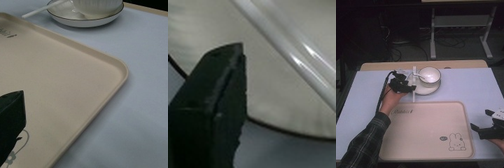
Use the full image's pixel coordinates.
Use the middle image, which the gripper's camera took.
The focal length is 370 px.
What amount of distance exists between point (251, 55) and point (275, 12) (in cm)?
2.6

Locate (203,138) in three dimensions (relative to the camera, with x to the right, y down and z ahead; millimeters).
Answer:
(-9, 10, 73)

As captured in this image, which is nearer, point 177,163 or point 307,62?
point 177,163

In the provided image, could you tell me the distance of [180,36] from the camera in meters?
0.165

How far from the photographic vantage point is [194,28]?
17.4 cm

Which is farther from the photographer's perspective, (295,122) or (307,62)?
(307,62)

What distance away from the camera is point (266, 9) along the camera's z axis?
0.595ft

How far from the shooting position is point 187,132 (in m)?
0.073

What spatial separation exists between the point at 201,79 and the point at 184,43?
0.084 metres

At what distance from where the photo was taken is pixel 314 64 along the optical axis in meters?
0.169

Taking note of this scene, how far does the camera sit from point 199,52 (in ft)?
0.547

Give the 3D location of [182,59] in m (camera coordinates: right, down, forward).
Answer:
(-0.027, -0.010, 0.154)

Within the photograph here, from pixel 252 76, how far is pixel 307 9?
0.048 meters

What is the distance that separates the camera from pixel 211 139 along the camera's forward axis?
0.073 metres

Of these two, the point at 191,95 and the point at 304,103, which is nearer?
the point at 191,95

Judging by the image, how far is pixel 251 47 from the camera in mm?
175

